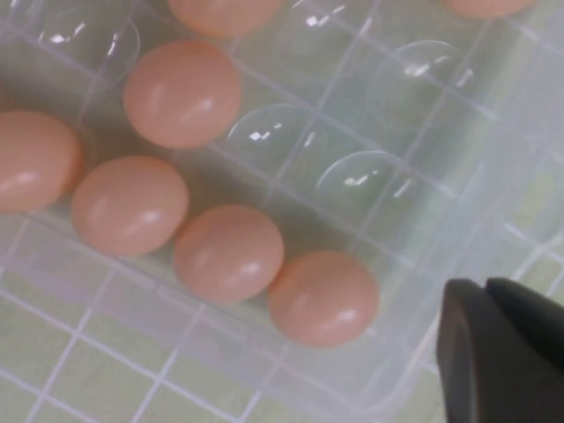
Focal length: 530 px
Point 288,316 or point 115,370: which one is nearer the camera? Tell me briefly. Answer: Comparing point 288,316 and point 115,370, the smaller distance from the camera belongs to point 288,316.
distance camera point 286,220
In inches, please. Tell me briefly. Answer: Along the camera's viewing axis, point 286,220 is 10.5 inches out.
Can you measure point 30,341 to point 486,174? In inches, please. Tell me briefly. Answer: The vector from point 30,341 to point 486,174 has a length of 9.8 inches.
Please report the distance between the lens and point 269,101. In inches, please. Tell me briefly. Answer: The z-distance from the camera to point 269,101 is 10.1 inches.
